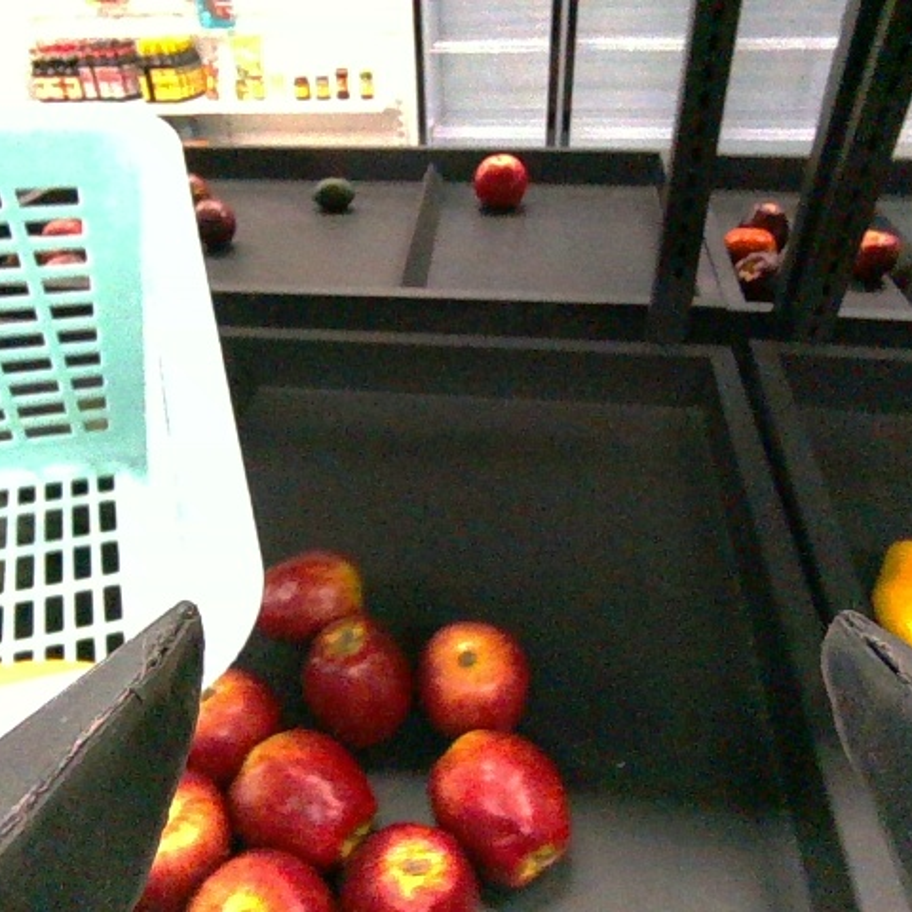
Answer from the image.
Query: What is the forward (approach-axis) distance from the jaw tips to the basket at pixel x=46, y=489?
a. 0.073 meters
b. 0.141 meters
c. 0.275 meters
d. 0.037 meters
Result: c.
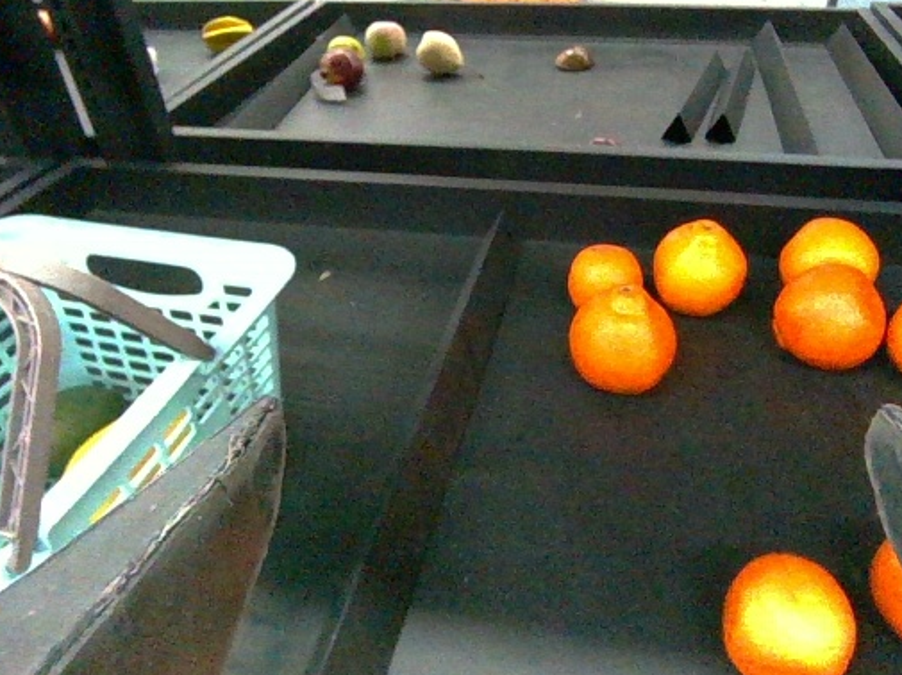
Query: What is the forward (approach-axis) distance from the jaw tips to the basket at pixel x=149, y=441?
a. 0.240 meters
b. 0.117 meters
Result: a.
